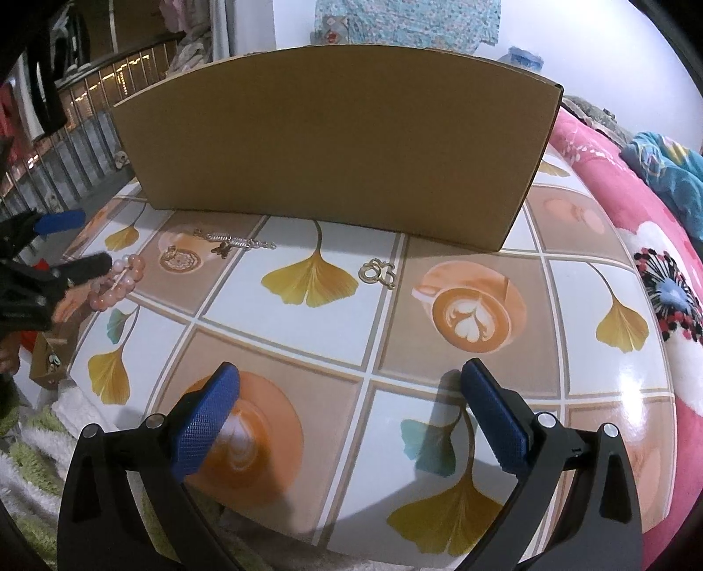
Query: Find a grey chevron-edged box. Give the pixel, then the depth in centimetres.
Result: I can't answer that: there isn't a grey chevron-edged box in the photo.
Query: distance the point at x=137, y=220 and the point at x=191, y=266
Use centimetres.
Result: About 11.9 centimetres apart.
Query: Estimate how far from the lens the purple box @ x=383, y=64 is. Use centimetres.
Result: This image doesn't seem to have a purple box in it.
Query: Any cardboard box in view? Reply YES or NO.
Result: YES
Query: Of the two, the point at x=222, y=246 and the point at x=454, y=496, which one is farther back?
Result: the point at x=222, y=246
